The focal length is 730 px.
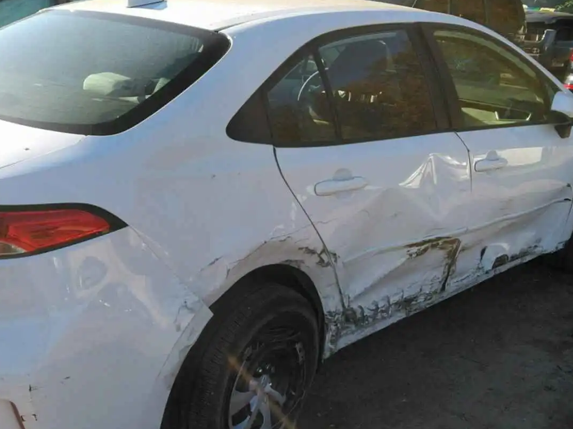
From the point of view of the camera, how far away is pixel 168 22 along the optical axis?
9.52ft

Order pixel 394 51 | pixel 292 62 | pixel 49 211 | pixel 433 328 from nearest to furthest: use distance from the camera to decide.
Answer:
pixel 49 211 < pixel 292 62 < pixel 394 51 < pixel 433 328

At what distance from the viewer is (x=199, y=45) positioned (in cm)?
268

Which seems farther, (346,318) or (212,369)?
(346,318)

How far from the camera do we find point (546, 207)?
4365 mm

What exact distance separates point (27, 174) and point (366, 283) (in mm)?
1635

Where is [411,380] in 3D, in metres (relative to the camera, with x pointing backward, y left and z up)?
(-3.63, -0.60, -0.81)

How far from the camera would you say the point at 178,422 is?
8.25ft

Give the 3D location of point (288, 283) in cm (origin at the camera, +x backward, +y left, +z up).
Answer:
(-284, -1, -27)

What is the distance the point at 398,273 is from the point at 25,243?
1849 mm

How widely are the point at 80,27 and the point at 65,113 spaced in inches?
31.4

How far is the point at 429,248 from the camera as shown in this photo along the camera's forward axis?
3459 mm

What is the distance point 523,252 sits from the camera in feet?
14.2

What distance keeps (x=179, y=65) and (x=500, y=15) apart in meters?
8.35

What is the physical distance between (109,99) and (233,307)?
84 cm

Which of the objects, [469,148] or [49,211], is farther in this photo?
[469,148]

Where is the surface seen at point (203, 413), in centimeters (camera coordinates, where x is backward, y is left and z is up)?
(-249, 28, -68)

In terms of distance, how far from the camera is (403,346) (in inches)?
156

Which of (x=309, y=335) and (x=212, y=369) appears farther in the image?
(x=309, y=335)

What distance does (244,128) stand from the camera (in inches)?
101

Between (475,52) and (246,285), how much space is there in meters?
2.07

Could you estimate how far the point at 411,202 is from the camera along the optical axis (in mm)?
3258

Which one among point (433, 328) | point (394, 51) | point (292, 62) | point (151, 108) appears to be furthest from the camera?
point (433, 328)
